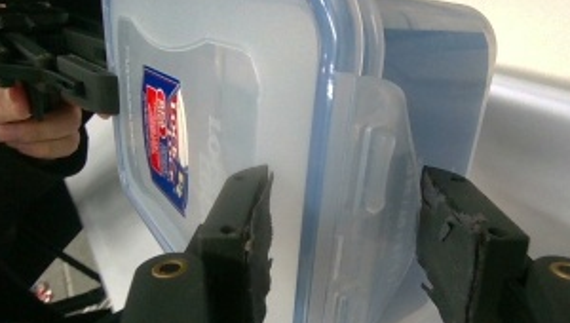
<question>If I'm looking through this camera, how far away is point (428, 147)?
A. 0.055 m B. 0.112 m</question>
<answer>B</answer>
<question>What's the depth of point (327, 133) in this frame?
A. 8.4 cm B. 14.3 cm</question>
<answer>A</answer>
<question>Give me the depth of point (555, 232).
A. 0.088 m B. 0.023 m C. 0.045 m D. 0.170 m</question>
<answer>D</answer>
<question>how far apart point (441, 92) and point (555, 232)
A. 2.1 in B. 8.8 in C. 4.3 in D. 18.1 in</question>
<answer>C</answer>
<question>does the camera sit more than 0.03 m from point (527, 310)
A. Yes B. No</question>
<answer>A</answer>
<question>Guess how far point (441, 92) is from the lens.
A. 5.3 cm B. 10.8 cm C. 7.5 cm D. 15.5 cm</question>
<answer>B</answer>
